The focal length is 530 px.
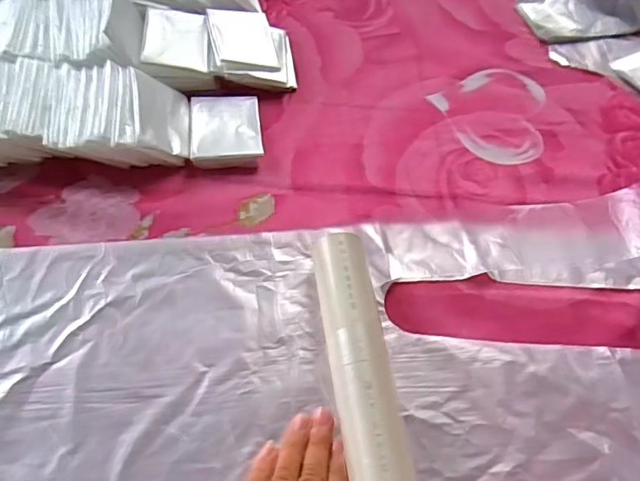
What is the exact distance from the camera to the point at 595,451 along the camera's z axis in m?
0.356

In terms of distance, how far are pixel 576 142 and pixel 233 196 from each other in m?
0.322

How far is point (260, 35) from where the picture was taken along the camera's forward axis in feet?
1.714

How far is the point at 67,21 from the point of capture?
0.464m

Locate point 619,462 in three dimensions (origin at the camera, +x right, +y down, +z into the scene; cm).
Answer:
(19.0, 14.1, 35.8)

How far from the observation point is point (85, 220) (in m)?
0.411

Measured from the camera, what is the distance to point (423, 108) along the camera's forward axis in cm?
51.8

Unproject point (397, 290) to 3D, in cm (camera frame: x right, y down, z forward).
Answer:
(5.8, 3.7, 40.5)

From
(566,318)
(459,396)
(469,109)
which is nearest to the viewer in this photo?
(459,396)

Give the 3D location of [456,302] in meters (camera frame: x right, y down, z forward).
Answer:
(0.102, 0.046, 0.409)

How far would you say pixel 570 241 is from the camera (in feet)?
1.374

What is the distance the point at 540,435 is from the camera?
36.2cm

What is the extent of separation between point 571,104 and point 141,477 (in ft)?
1.629

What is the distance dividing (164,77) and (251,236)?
18.2cm

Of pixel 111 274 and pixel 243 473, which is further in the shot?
pixel 111 274

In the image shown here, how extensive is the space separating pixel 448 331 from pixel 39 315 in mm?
298

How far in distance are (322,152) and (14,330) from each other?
284 mm

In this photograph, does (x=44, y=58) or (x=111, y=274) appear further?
(x=44, y=58)

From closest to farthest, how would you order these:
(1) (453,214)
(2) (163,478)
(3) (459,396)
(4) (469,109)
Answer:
(2) (163,478), (3) (459,396), (1) (453,214), (4) (469,109)

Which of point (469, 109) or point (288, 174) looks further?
point (469, 109)

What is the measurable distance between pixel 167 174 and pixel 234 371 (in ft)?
0.603

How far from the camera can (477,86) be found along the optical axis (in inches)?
21.11

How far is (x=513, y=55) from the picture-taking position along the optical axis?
564mm
